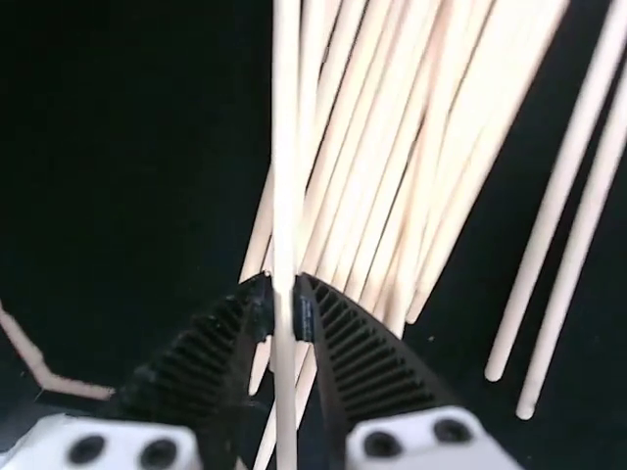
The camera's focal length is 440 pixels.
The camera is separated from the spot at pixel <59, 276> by 14.6 cm.
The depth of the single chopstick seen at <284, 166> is 11.7 cm.
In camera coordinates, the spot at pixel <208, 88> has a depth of 12.4 cm.
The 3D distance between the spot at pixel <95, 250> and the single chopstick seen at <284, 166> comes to 7.1 cm.
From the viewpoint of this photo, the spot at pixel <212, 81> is 12.3 cm away.
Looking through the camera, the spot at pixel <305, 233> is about 13.9 cm away.
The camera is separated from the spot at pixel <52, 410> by 16.8 cm.
